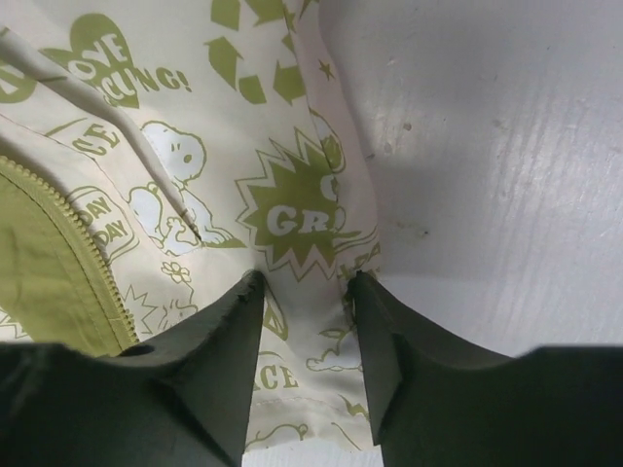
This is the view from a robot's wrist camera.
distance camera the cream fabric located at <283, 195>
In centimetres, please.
12.4 cm.
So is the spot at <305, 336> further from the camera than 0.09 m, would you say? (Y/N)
Y.
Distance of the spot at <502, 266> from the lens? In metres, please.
0.137 m.
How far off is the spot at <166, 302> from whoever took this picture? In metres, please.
0.172 m.
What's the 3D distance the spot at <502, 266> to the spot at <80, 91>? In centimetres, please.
15.8 cm.
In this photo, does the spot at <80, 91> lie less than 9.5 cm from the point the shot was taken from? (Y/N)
N.
